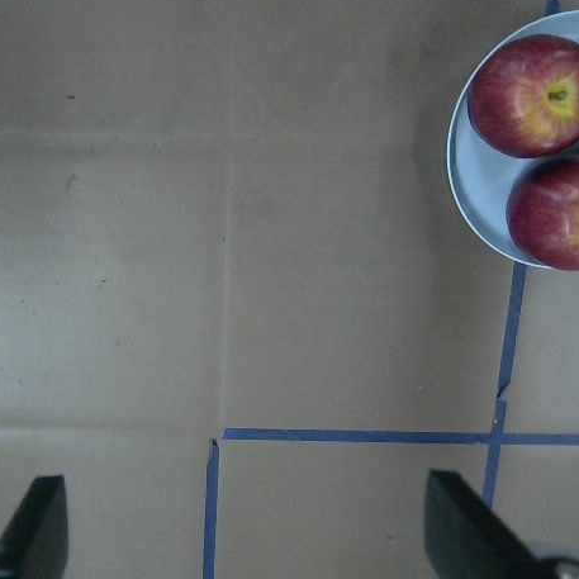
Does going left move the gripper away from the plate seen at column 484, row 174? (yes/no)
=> Yes.
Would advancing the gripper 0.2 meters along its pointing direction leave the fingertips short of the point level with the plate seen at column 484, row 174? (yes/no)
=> Yes.
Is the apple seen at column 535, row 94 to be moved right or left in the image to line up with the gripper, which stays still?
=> Left.
